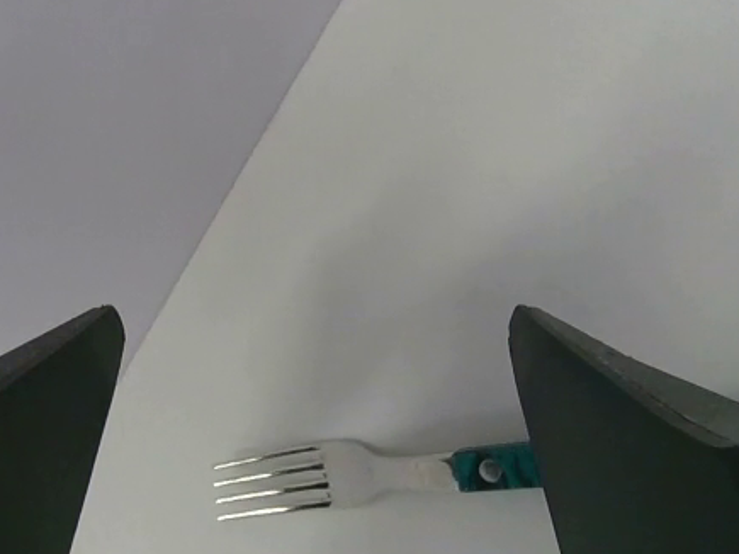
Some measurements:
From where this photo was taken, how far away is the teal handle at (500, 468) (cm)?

About 20.2 centimetres from the camera.

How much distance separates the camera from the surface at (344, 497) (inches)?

It's roughly 9.2 inches from the lens.

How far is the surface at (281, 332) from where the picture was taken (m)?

It's about 0.249 metres away.

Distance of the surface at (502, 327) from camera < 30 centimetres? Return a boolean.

True

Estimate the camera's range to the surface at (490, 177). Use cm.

It's about 20.2 centimetres away.

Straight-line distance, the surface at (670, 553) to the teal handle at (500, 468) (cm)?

Roughly 11.7 centimetres in a straight line.

